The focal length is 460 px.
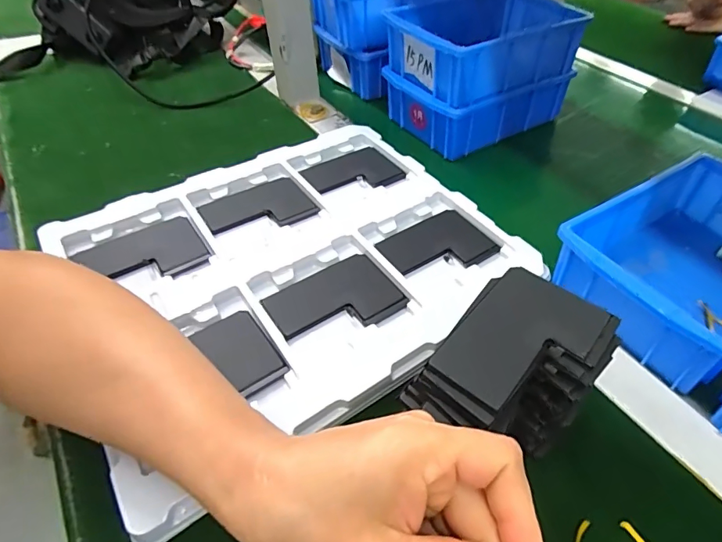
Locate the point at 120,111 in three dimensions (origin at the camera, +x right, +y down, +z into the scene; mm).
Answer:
(-286, -194, 573)

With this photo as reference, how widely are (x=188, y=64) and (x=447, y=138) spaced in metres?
0.425

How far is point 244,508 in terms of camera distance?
19.0 centimetres

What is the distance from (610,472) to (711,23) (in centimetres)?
89.0

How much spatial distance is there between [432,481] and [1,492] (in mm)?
1090

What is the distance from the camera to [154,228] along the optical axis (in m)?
0.411

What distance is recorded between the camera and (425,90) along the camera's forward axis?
0.478 m

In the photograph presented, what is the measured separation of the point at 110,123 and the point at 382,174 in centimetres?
33.3

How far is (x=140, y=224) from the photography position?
0.415 m

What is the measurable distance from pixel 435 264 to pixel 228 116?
33.9 centimetres

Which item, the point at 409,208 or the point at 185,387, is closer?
the point at 185,387

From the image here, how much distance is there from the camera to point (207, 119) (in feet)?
1.826

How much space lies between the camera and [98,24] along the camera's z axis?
0.648 metres

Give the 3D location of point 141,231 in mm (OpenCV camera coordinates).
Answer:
(-184, -35, 408)

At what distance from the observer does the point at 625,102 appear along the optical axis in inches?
23.35

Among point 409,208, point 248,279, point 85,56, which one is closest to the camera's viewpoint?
point 248,279

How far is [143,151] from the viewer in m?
0.518

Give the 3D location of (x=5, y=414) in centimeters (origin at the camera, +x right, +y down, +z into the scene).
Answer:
(-77.4, 31.1, 110.6)

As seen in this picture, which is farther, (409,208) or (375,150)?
(375,150)

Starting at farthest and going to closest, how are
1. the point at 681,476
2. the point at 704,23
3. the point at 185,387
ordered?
the point at 704,23 > the point at 681,476 > the point at 185,387

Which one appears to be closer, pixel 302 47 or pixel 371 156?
pixel 371 156

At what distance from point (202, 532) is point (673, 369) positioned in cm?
30.3

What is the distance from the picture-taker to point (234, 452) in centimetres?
20.2
